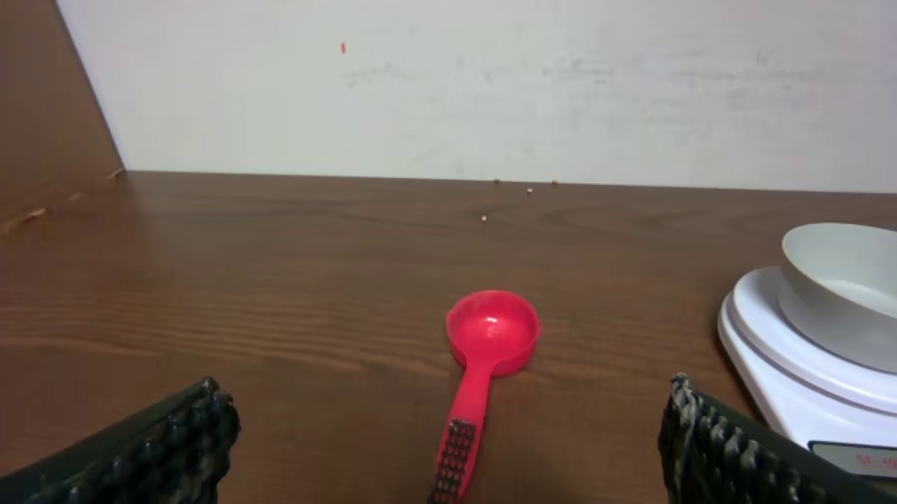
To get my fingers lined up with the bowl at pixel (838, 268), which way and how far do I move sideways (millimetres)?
287 right
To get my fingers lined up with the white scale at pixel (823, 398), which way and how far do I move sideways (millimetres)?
225 right
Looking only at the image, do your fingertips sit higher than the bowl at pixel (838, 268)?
no
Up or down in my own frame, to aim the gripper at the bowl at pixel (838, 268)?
down
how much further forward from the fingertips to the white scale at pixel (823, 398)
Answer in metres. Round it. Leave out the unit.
0.14
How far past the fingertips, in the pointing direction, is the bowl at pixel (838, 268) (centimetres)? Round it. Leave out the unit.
23
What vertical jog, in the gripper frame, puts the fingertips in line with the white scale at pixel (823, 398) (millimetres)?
127 down
